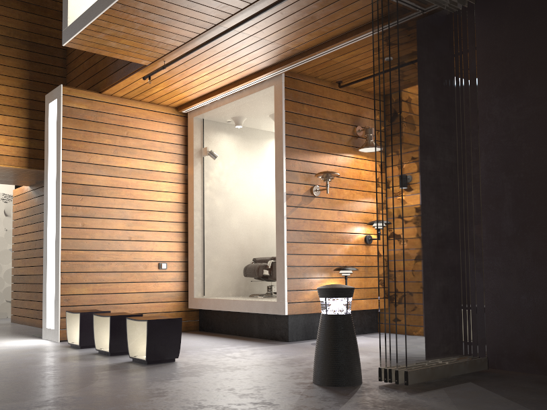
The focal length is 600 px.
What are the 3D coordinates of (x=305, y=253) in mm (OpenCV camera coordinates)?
(357, 546, 6726)

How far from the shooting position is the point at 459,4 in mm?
4701

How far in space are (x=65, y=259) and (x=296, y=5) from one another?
4.00 meters

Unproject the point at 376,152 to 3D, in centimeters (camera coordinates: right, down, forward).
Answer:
(73, -37, 425)

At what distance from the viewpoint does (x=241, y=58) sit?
6404 millimetres

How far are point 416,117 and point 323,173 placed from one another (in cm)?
248

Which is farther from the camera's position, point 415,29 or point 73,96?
point 73,96

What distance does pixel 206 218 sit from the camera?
8.15 m

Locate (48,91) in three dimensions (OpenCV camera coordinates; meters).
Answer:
(-3.12, -1.58, 8.32)

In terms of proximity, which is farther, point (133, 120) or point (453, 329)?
point (133, 120)

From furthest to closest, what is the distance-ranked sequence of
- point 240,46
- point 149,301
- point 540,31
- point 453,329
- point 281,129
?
point 149,301 > point 281,129 > point 240,46 > point 540,31 > point 453,329

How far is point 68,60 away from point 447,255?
631 centimetres

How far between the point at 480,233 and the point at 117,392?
2910mm

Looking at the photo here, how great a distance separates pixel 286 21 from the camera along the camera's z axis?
551cm

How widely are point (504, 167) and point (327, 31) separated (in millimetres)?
2125

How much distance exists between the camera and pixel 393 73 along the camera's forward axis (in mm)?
4227

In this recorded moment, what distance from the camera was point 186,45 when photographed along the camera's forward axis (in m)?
6.03

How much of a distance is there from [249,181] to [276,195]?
204cm

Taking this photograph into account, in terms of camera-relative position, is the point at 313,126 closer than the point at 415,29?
No

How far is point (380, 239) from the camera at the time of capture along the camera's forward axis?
420 centimetres

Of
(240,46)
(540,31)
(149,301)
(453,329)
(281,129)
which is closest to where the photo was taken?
(453,329)

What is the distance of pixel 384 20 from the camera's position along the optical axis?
430 cm

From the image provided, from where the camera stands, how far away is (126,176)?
25.1 feet
